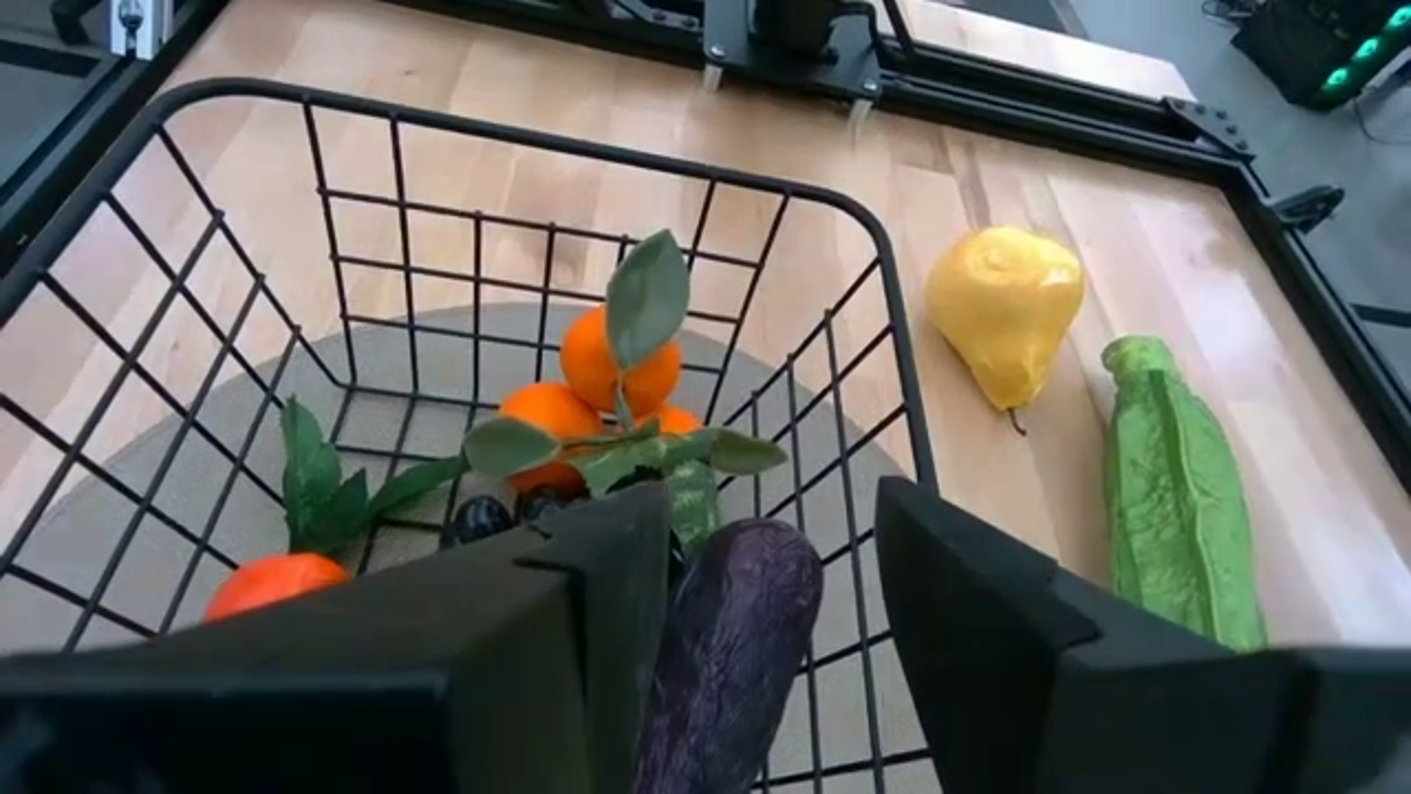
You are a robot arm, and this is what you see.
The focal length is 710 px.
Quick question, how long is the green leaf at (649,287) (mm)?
Approx. 40 millimeters.
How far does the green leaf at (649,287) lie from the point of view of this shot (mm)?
Approx. 237 millimeters.
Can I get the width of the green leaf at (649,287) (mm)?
Approx. 28 millimeters.
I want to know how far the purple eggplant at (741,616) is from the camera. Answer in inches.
Approx. 6.9 inches.
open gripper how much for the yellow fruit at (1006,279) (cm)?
Approx. 7.1 centimeters.
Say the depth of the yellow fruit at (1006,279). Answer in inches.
Approx. 13.6 inches.
